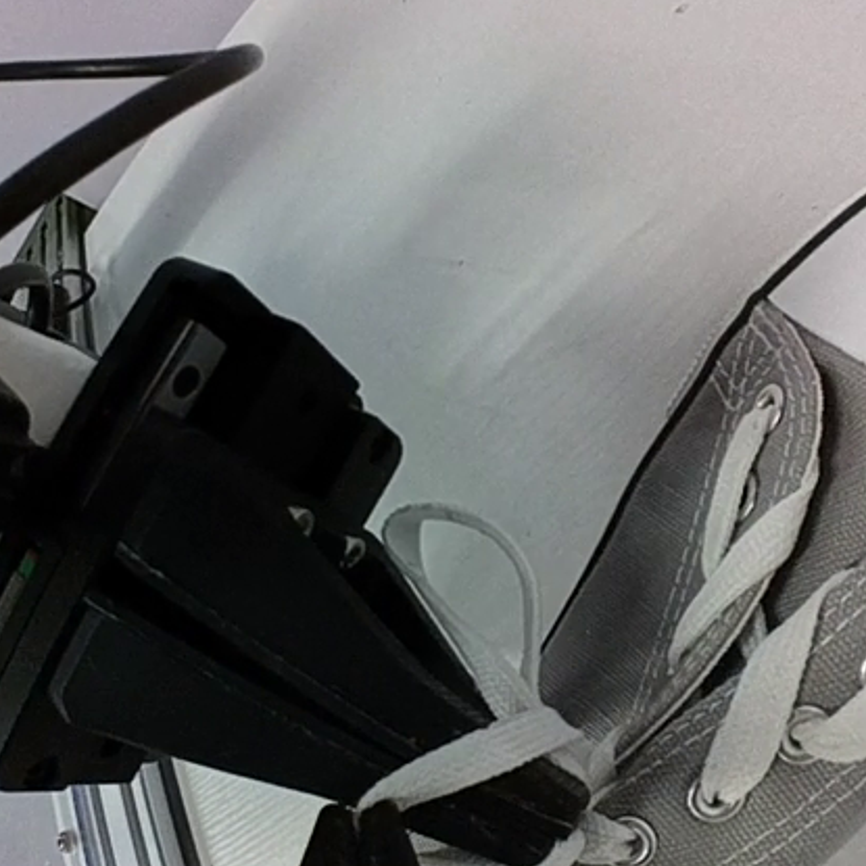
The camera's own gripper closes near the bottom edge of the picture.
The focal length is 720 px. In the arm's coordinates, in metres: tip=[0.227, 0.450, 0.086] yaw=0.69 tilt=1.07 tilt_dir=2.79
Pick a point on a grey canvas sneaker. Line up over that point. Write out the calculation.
Grey canvas sneaker: pixel (816, 576)
Going straight down, the gripper lands at: (613, 782)
Gap right in the picture ≈ 0.057 m
Gap up in the picture ≈ 0.032 m
Picture right, in the arm's axes = (cos(yaw), sin(yaw)) = (cos(0.69), sin(0.69)) = (0.771, 0.637)
Picture up, in the arm's axes = (-sin(yaw), cos(yaw)) = (-0.637, 0.771)
Move = gap right × picture right + gap up × picture up = 0.057 × (0.771, 0.637) + 0.032 × (-0.637, 0.771) = (0.024, 0.061) m
Goal = tip + move = (0.227, 0.450) + (0.024, 0.061) = (0.251, 0.511) m
Distance to move = √(0.024² + 0.061²) = 0.066 m
Lined up to begin with (within 0.02 m)? 0.066 ≥ 0.02, so no
